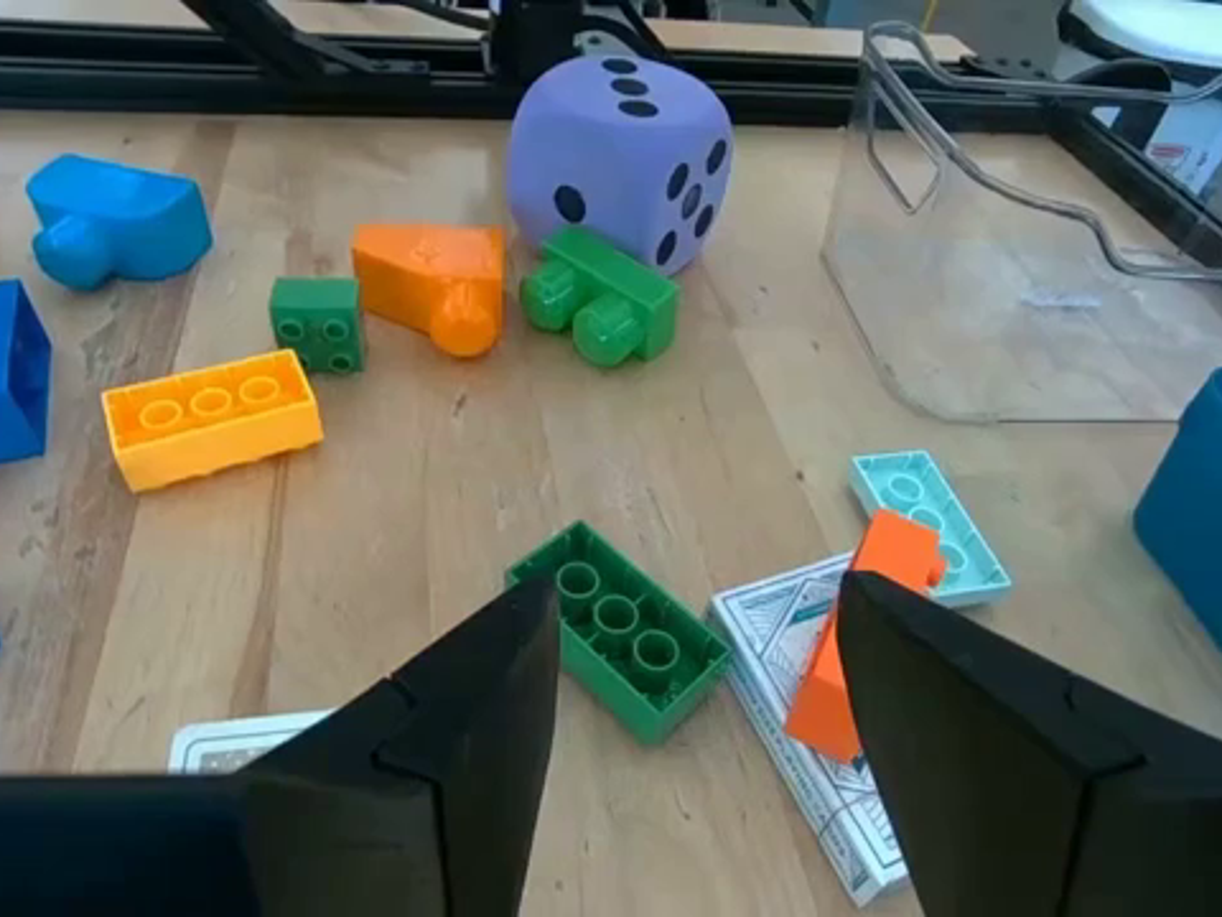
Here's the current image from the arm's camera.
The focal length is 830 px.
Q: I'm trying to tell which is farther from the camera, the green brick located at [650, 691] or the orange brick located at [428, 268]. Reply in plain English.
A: The orange brick is further away.
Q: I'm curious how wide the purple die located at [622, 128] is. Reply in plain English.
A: roughly 10.0 centimeters
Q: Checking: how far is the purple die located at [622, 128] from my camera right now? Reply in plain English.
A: Roughly 33.5 centimeters.
